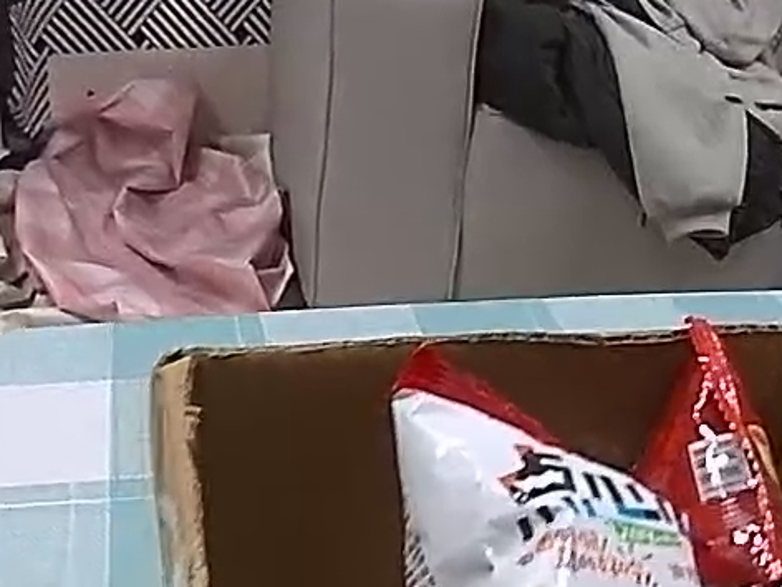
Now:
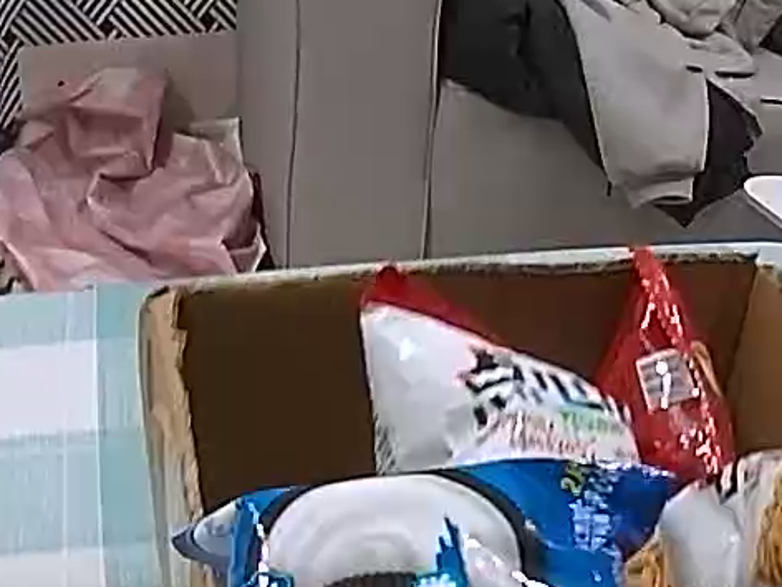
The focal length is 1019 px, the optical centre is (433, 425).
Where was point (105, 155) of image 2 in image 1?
[132, 167]
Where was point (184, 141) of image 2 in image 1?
[214, 156]
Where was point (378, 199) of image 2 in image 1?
[409, 223]
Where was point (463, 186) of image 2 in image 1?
[495, 213]
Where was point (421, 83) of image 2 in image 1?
[456, 107]
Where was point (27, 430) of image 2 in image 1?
[33, 479]
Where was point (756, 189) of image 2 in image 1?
out of view
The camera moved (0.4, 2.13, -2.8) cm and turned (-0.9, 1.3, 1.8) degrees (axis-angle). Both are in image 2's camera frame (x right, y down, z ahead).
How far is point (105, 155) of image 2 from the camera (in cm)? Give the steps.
Match in image 1: (132, 167)
Lens distortion: too large to triangulate
Depth by eye ≈ 195.2 cm
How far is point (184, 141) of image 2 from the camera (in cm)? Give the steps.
Match in image 1: (214, 156)
Lens distortion: too large to triangulate
Depth by eye ≈ 202.7 cm
